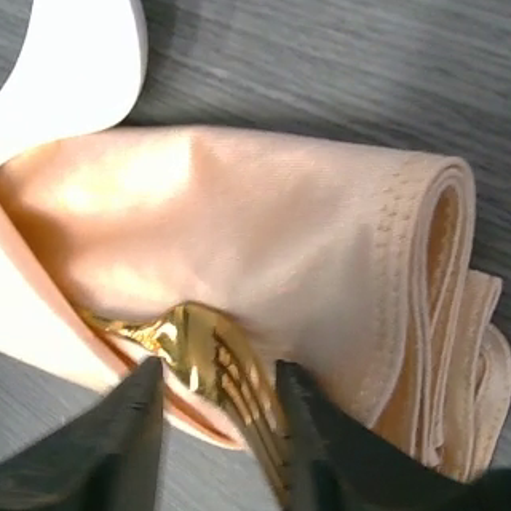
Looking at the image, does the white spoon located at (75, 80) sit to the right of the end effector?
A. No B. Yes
A

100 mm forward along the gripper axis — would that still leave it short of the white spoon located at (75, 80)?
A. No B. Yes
A

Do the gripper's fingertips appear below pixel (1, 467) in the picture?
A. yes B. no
B

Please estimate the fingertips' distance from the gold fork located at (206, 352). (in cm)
1.1 cm

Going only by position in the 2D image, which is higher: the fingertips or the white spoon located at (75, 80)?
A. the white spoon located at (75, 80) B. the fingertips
A

